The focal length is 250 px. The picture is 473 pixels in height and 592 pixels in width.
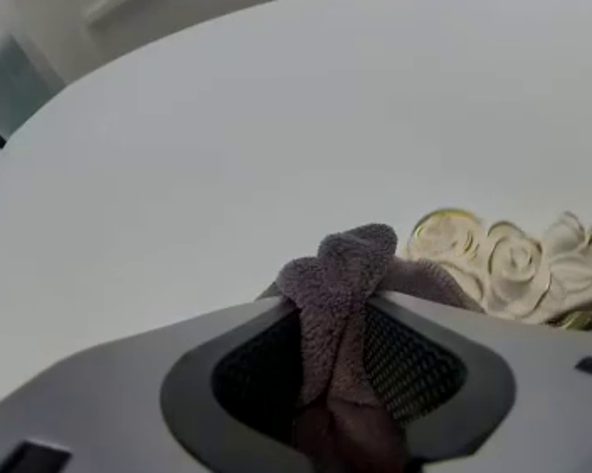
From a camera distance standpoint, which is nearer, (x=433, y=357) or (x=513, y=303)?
(x=433, y=357)

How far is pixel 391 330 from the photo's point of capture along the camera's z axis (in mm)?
90

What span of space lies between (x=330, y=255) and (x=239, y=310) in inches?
1.66

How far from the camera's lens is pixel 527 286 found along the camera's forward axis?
0.373ft

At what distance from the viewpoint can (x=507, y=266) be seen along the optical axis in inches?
4.79

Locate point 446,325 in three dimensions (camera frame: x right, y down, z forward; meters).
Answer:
(0.048, 0.032, 0.076)

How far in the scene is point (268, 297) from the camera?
0.362ft

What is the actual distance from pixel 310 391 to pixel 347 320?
0.120 feet

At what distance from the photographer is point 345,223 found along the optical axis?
175mm

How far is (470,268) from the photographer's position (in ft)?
0.423

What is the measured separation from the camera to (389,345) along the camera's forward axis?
9.2cm

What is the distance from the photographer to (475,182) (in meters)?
0.155

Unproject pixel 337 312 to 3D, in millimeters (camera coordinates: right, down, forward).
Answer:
(16, 30, 101)

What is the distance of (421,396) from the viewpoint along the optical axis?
0.252 ft

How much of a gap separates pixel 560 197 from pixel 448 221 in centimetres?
9.4

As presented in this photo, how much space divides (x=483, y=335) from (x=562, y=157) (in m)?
0.194

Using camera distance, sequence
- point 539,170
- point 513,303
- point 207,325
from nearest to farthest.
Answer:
1. point 207,325
2. point 513,303
3. point 539,170

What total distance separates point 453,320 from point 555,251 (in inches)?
4.35

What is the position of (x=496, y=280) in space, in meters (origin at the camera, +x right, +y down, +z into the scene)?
(0.112, 0.031, 0.122)

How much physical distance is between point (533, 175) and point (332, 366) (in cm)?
19.0

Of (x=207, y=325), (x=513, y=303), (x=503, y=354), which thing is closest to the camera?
(x=503, y=354)

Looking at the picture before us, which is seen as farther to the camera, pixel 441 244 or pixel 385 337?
pixel 441 244

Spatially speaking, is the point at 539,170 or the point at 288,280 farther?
the point at 539,170
